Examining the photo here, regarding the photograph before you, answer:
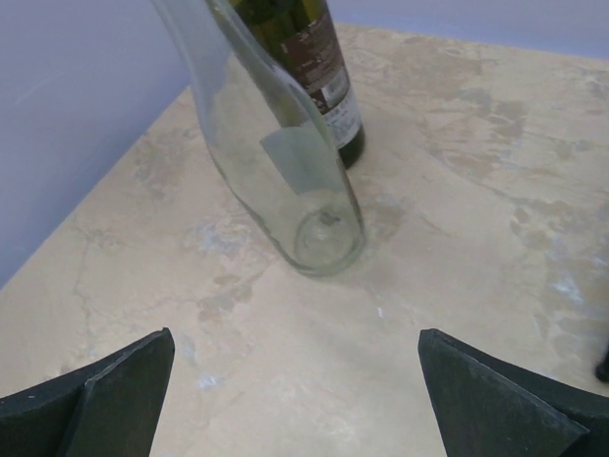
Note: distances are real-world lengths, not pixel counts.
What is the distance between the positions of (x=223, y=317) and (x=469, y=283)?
0.22 meters

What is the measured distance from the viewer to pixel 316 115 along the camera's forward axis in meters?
0.27

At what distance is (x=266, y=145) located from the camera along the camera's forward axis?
0.853 ft

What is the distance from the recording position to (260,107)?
0.807ft

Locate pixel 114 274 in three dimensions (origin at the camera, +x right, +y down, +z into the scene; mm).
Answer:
(-210, 51, 468)

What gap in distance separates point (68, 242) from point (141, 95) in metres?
0.23

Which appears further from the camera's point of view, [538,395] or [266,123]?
[266,123]

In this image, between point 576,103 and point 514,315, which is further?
point 576,103

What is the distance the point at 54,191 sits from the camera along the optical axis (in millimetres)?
558

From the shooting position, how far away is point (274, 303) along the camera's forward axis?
38.5 centimetres

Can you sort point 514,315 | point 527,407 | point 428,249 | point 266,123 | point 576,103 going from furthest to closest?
point 576,103 > point 428,249 > point 514,315 > point 266,123 > point 527,407

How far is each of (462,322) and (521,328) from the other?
0.04 metres

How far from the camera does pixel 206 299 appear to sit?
41.1 cm

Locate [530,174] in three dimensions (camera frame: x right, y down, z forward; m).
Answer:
(0.196, -0.047, 0.369)

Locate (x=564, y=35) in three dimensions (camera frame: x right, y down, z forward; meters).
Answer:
(0.259, -0.192, 0.424)

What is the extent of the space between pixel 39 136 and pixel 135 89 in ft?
0.46

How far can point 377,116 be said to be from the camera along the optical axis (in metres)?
0.47

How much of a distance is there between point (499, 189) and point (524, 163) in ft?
0.11

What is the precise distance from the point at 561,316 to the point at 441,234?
0.11 metres

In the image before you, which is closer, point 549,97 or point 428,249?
point 428,249

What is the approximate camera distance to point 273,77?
0.24 metres

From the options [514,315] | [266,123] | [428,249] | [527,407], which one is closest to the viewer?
[527,407]

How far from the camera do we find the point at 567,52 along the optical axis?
42.8 cm
